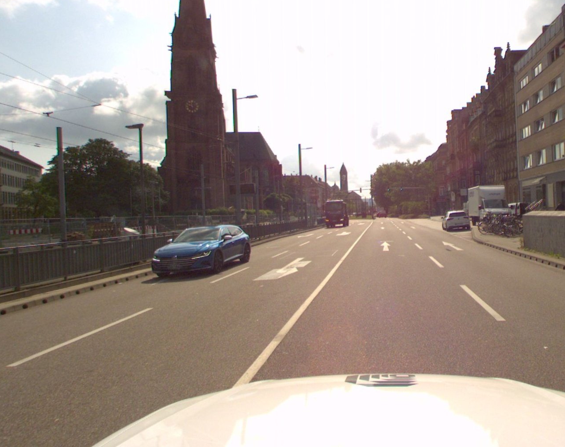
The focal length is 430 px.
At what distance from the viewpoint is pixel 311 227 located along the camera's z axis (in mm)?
49730

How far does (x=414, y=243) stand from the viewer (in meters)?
20.7

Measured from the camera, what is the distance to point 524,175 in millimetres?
43400

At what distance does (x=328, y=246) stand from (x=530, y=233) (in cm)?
996

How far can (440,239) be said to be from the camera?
2301cm

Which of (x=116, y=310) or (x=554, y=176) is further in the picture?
(x=554, y=176)

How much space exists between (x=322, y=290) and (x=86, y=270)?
7.10 meters

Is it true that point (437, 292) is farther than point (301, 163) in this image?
No

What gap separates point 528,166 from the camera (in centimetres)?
4271

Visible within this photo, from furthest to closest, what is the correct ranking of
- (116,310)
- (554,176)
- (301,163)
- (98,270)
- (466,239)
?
(301,163) → (554,176) → (466,239) → (98,270) → (116,310)

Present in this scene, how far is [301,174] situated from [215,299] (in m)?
37.6

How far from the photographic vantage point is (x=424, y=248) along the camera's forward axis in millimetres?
17826

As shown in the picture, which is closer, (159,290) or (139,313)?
(139,313)

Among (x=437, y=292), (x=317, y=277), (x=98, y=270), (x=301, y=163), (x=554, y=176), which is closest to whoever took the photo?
(x=437, y=292)

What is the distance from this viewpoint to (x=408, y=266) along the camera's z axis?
39.4 ft

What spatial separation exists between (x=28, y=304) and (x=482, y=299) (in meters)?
9.21

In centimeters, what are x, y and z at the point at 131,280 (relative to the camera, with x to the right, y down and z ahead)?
(-419, 161, 1381)

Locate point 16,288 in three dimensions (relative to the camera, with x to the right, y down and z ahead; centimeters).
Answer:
(-555, 137, 1081)

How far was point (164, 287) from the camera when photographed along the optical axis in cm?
1181

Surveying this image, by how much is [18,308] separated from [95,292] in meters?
2.04

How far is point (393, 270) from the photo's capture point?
1148 centimetres

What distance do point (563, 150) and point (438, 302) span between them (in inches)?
1382

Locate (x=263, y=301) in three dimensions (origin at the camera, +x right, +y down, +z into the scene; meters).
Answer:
(-0.27, 1.44, 8.36)
